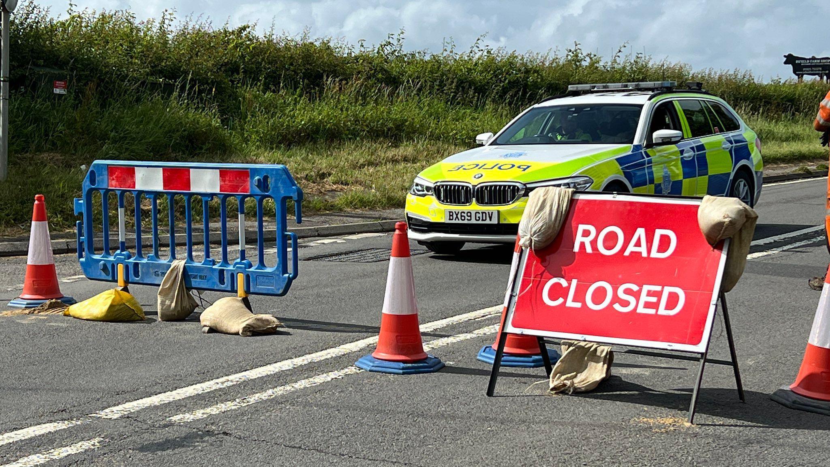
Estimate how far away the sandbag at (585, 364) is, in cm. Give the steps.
Edge pixels: (550, 374), (611, 374)
Physical size ≈ 33.1 cm
Size in pixels = 611 - 550 = 61 px
Focal length ≈ 970 px
Distance = focal length · physical size / size in pixels = 970 · 33.1 / 61 = 526.3 cm
